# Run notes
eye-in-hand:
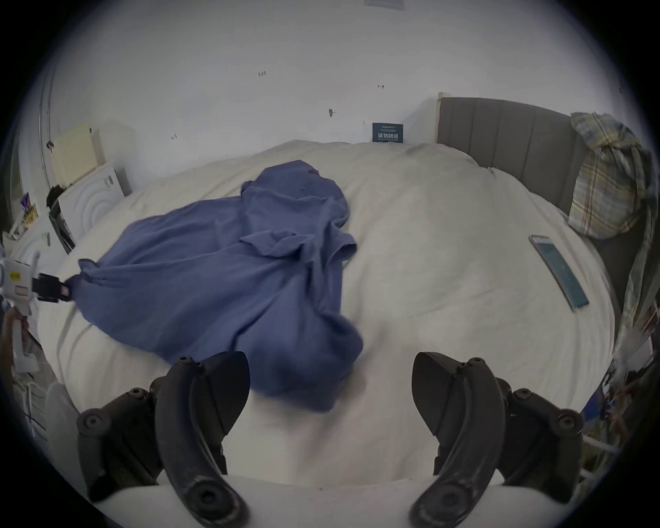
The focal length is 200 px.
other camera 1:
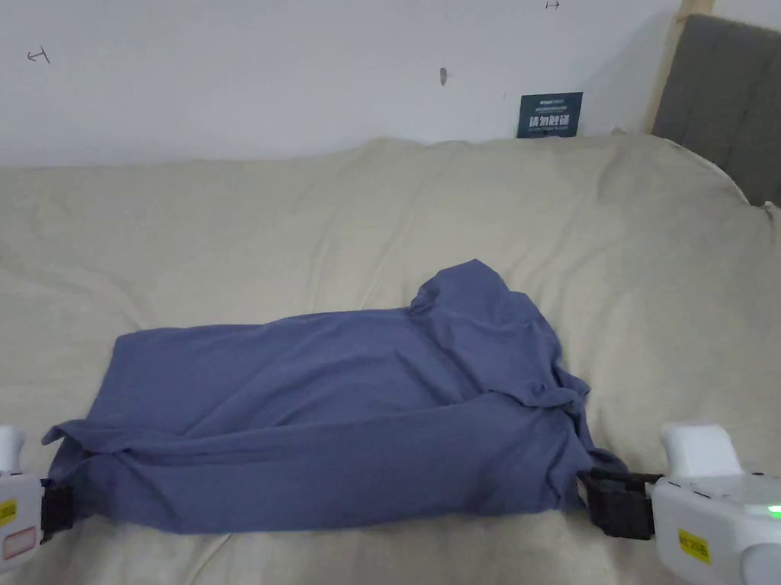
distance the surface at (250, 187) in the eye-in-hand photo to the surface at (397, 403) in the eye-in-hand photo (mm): 358
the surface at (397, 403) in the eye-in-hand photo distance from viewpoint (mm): 112
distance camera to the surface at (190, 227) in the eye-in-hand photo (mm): 276
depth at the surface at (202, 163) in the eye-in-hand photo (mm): 950
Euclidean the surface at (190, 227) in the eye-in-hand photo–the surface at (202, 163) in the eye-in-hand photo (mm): 1046
